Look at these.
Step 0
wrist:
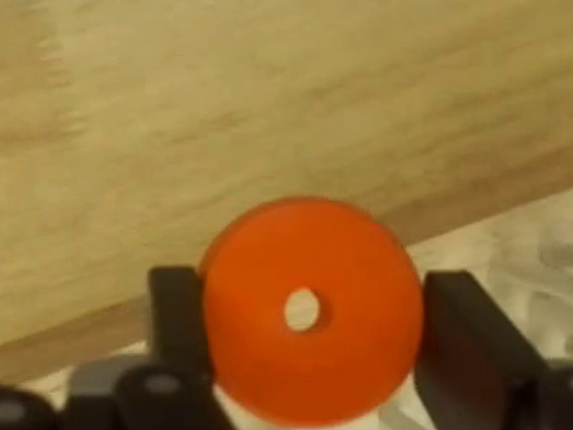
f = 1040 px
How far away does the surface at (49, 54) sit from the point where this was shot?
26.0 cm
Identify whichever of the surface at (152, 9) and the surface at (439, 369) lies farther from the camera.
The surface at (152, 9)
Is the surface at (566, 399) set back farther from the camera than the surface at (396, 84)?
No
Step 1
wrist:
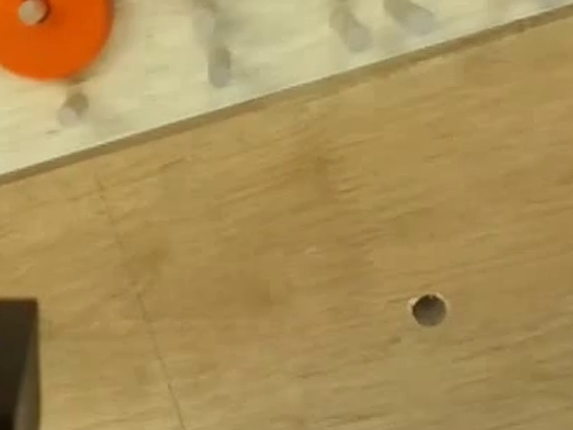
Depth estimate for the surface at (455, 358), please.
32.0 cm
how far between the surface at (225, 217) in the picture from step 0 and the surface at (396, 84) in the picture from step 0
5.8 cm
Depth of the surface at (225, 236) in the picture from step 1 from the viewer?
30.4 cm
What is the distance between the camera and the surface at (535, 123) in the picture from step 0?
29.9 cm
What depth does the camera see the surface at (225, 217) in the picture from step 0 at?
27.6 cm
